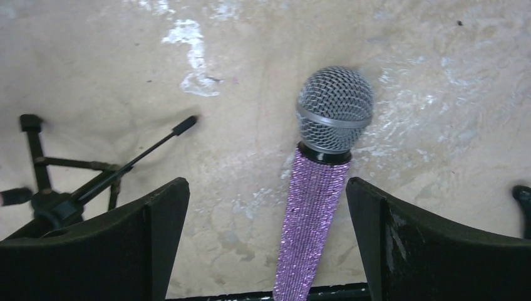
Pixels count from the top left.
> How far does the mic stand near column 57, row 207 sit to either side of the jaws? In inches, please. Positive means right.
-6.0
> how much to nudge the hand left or right for the purple glitter microphone near column 334, row 105
In inches, please. Count right as positive.
+1.5
> How far does the hand need to go straight ahead to be even with the mic stand near column 57, row 207? In inches, please.
0.4
> How far forward along the gripper's pointing direction does the purple glitter microphone near column 334, row 105 sit relative to the gripper's fingertips? In inches, please.
1.6
